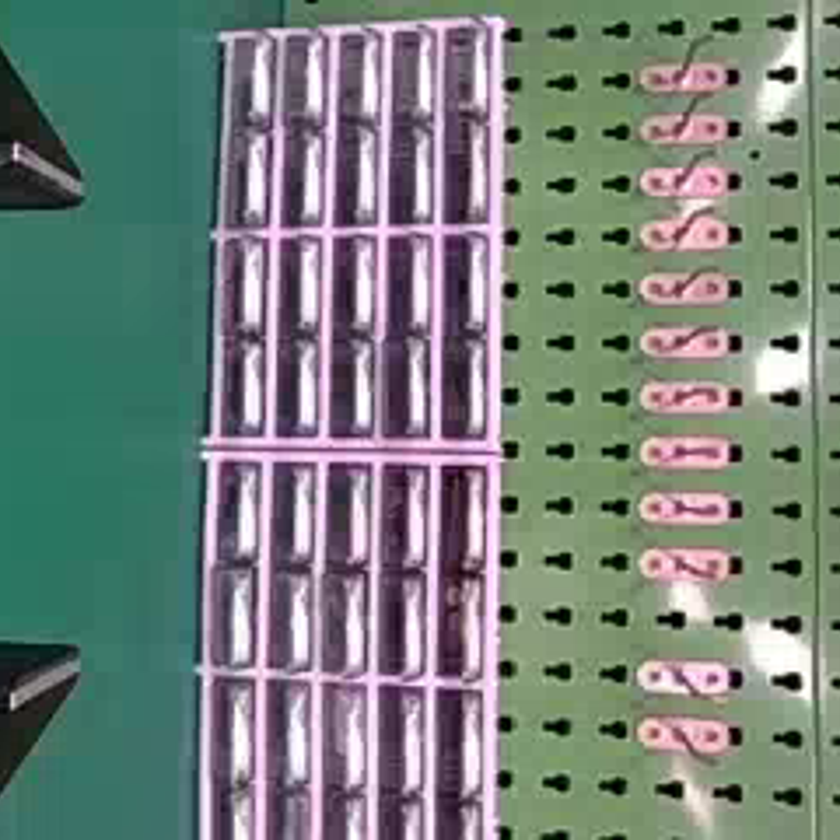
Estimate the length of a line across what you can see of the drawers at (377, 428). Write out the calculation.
Real size ≈ 21.9 cm
Edge pixels: (206, 426), (497, 430)
Apparent size = √((497 - 206)² + (430 - 426)²) = 291 px
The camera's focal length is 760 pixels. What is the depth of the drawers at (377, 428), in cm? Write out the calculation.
Depth = focal length · real size / apparent size = 760 · 21.9 / 291 = 57.2 cm
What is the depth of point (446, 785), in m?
0.546
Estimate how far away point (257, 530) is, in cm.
56.3
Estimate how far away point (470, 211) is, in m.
0.558
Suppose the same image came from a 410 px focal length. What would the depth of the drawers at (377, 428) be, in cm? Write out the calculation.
Depth = focal length · real size / apparent size = 410 · 21.9 / 291 = 30.9 cm
